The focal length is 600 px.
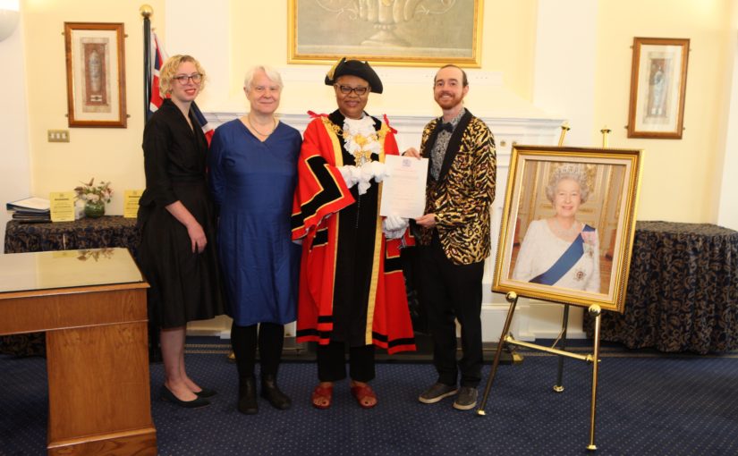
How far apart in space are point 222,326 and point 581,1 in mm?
3263

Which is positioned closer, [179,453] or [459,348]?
[179,453]

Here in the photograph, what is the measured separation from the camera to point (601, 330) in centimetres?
404

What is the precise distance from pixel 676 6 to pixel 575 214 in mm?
2325

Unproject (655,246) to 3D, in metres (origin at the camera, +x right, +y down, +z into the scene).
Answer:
(1.83, 0.12, 3.86)

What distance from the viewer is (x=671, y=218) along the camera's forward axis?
4.37m

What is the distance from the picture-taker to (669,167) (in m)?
4.31

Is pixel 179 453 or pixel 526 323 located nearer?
pixel 179 453

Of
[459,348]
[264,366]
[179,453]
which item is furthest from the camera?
[459,348]

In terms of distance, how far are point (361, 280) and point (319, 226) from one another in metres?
0.32

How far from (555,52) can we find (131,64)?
2850mm

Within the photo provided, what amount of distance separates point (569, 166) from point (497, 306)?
157 centimetres

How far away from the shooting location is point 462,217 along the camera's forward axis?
279 cm

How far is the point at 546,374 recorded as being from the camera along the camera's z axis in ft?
11.5

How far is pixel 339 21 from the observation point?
160 inches

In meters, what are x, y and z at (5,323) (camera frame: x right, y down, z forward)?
(-1.31, 0.34, 2.17)

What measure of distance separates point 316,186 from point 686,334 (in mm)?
2677

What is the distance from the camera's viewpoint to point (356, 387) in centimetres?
304

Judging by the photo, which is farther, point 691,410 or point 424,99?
point 424,99

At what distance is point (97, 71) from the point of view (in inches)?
159

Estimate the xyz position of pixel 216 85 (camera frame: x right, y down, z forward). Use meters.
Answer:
(-1.02, -0.95, 4.01)

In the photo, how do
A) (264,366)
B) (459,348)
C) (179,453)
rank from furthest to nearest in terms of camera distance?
1. (459,348)
2. (264,366)
3. (179,453)

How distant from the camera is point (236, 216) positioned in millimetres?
2719
